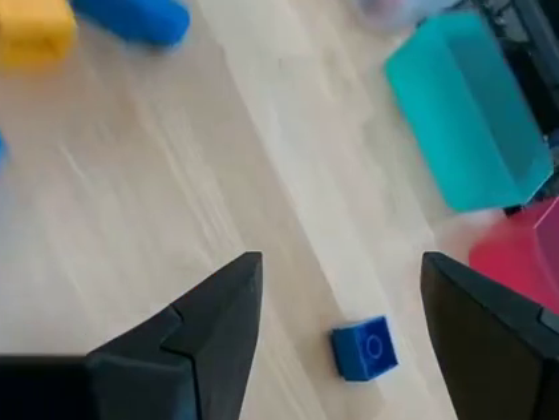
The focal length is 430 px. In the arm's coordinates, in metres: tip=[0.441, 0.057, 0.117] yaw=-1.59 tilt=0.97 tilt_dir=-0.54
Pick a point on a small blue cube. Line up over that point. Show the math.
Small blue cube: at (361, 350)
Going straight down, the gripper lands at: (163, 327)
Gap right in the image ≈ 0.114 m
Gap up in the image ≈ -0.005 m
Image right, in the arm's axes = (cos(yaw), sin(yaw)) = (cos(-1.59), sin(-1.59)) = (-0.019, -1.000)
Image up, in the arm's axes = (-sin(yaw), cos(yaw)) = (1.000, -0.019)
Move = gap right × image right + gap up × image up = 0.114 × (-0.019, -1.000) + (-0.005) × (1.000, -0.019) = (-0.007, -0.114) m
Goal = tip + move = (0.441, 0.057) + (-0.007, -0.114) = (0.434, -0.057) m
Distance to move = √((-0.007)² + (-0.114)²) = 0.114 m
Lined up before moving (within 0.02 m)? 0.114 ≥ 0.02, so no
